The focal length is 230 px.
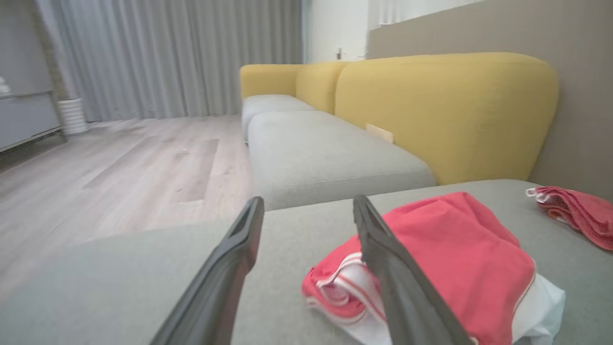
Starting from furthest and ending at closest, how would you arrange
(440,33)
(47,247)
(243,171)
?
(243,171) > (440,33) > (47,247)

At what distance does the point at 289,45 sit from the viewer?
3.439m

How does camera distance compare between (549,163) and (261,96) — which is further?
(261,96)

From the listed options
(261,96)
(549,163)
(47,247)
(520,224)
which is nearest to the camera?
(520,224)

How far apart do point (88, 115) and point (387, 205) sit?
13.889 ft

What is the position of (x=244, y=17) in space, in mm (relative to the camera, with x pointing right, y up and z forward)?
(-843, 2272, 3146)

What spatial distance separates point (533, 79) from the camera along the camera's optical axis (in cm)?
61.5

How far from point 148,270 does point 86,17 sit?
4058 millimetres

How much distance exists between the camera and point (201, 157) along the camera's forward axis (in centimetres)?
183.3

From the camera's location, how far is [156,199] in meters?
1.231

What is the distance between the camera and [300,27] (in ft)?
11.090

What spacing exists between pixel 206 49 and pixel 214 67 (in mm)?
244

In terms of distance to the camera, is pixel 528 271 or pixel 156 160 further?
pixel 156 160

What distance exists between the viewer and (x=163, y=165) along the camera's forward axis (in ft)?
5.499

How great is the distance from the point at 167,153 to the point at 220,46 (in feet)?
6.899

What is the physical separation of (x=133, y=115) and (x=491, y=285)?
4.158 metres

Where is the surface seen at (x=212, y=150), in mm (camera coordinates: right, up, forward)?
(-800, 272, 1993)

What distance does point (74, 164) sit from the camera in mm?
1702

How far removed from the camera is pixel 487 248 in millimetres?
230

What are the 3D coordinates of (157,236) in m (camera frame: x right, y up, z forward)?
(-0.244, -0.089, 0.377)

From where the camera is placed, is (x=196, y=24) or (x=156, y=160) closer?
(x=156, y=160)

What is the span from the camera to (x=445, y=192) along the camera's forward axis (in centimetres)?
51.1

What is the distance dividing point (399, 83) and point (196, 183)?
121.4 centimetres
